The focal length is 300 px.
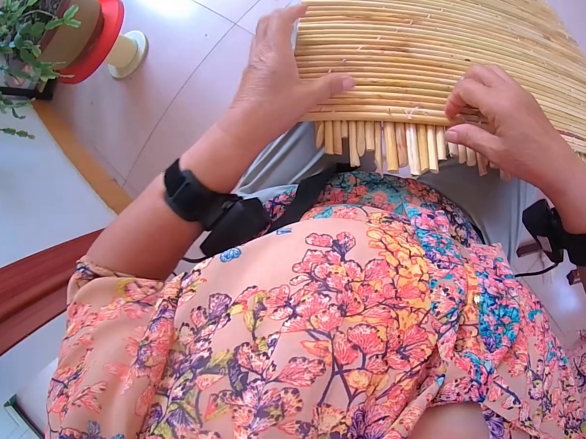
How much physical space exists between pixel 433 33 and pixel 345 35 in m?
0.098

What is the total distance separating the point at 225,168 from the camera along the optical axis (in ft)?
0.751

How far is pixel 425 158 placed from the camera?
253mm

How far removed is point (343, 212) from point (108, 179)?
0.928 metres

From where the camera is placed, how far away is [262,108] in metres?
0.216

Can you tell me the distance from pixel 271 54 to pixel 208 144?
0.294 feet

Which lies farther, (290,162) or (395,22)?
(290,162)

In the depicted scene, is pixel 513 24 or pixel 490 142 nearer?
pixel 490 142

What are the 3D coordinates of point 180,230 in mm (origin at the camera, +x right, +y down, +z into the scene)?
(-98, 9, 245)

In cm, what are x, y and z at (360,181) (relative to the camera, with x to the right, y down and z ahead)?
(7.0, -4.1, 30.6)

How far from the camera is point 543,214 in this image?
0.207m

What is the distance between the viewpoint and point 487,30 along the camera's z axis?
0.241m

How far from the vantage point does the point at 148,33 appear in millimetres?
1005

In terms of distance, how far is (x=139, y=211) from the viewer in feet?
0.783

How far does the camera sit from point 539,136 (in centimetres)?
15.2

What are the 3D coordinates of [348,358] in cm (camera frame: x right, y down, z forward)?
(2.5, 6.5, 12.6)

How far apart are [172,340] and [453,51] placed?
35.8 centimetres

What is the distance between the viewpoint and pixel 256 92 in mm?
215

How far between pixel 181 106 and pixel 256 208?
711mm

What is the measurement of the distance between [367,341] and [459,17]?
0.359 metres
